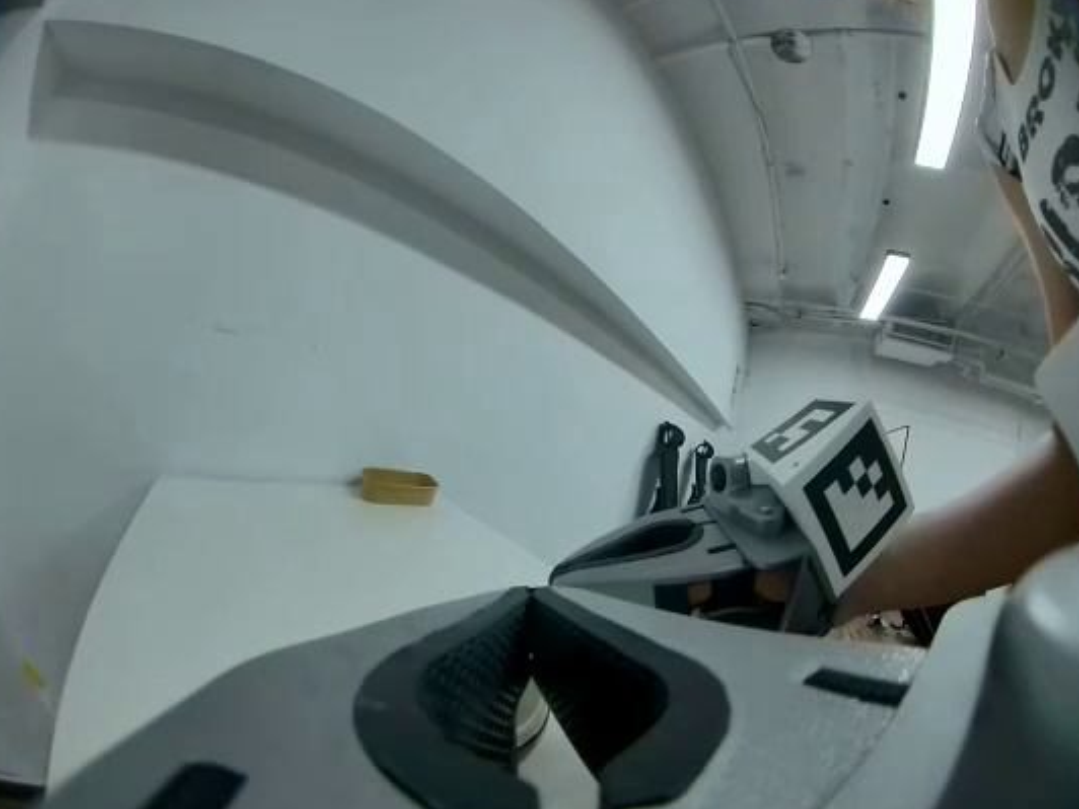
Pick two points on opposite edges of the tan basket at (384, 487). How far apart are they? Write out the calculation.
Real span: about 16.6 cm
Edge pixels: (361, 485), (438, 490)
Span in pixels = sqrt((438 - 361)^2 + (490 - 485)^2) = 77 px
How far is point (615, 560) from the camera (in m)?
0.164
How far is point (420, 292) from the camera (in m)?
0.702
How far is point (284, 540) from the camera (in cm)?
37.4
